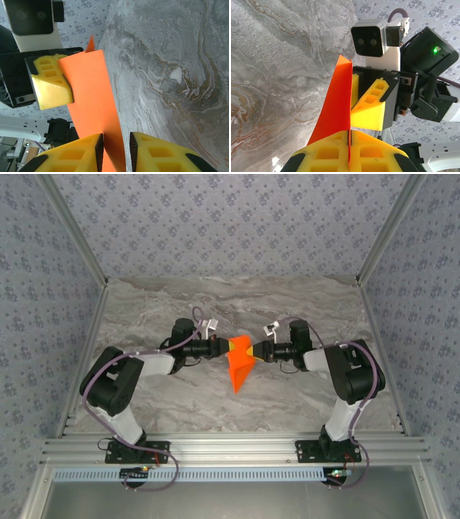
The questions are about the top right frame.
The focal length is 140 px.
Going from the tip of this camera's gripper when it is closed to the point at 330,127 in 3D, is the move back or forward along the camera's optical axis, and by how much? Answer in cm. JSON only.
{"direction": "forward", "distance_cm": 2.3}

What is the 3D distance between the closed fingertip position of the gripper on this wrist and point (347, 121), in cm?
2.4

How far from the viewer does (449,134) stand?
2.150 feet

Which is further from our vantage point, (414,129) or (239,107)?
(414,129)

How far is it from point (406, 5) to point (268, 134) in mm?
644

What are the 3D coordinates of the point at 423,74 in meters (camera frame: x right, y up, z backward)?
(0.118, 0.018, -0.216)

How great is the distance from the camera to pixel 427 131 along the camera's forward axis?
69.9 cm

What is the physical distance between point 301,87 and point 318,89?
0.144ft

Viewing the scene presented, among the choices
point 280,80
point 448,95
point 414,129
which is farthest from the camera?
point 414,129

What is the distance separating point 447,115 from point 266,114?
29.5 cm

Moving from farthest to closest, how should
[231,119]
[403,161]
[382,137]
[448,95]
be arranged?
1. [382,137]
2. [448,95]
3. [231,119]
4. [403,161]

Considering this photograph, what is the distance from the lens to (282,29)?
0.700 feet

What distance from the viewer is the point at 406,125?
28.88 inches

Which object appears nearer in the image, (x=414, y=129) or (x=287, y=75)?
(x=287, y=75)

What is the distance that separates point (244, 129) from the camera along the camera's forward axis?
5.64 inches

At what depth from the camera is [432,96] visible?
0.794 feet

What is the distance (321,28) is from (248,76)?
0.682ft

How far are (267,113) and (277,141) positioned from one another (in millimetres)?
38

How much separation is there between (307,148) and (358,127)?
0.273 feet

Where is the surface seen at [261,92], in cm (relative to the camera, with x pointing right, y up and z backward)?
(-10.3, -0.7, -16.7)

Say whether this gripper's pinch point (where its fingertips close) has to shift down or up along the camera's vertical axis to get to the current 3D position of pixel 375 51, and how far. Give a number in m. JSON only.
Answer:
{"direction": "up", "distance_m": 0.079}

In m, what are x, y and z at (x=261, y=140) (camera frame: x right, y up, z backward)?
(-0.096, -0.061, -0.157)

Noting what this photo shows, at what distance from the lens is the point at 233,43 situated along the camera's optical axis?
0.150m

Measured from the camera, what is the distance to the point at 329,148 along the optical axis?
0.069 m

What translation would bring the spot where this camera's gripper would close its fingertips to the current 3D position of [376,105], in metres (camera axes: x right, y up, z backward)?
(0.028, 0.016, -0.045)

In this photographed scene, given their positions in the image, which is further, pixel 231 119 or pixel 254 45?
pixel 254 45

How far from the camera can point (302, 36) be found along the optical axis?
0.254 m
